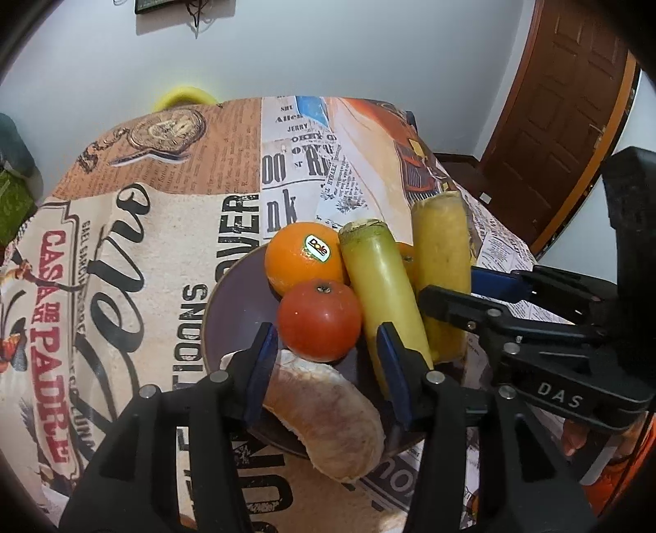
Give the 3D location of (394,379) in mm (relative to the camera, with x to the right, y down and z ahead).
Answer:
(24, 42, 84)

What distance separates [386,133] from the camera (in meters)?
0.35

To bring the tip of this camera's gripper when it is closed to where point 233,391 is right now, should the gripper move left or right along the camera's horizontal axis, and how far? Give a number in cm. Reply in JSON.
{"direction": "left", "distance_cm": 3.1}

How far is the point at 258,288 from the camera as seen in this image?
0.635 ft

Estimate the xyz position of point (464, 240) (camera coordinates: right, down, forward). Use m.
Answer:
(0.081, -0.014, 0.135)

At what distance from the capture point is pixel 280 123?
0.35 m

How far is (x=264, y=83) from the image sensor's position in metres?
0.88

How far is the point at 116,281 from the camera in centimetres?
16.1

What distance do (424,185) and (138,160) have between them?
0.38 metres

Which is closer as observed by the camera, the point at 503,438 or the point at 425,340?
the point at 503,438

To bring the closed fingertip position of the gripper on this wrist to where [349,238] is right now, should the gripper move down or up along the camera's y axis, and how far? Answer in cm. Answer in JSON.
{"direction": "up", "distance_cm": 5.0}

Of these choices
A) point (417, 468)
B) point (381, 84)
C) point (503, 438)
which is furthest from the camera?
point (381, 84)

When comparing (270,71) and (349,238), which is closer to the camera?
(349,238)

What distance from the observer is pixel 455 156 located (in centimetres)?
173.4

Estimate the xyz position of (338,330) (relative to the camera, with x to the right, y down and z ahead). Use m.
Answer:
(0.005, 0.035, 0.131)

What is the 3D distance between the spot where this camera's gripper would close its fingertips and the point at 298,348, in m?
0.02

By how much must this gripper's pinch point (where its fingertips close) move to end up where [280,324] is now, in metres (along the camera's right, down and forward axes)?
(-0.027, -0.001, 0.005)

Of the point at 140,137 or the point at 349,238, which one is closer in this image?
the point at 349,238

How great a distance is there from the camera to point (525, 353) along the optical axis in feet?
0.23

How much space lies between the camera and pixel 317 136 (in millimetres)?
330

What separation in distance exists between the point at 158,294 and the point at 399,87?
4.854ft

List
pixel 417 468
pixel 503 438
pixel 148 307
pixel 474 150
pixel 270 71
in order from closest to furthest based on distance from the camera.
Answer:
pixel 503 438
pixel 417 468
pixel 148 307
pixel 270 71
pixel 474 150

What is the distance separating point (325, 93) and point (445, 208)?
1208 mm

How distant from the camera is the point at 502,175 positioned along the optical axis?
1579 millimetres

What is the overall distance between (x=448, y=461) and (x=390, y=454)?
87 millimetres

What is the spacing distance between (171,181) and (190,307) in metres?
0.17
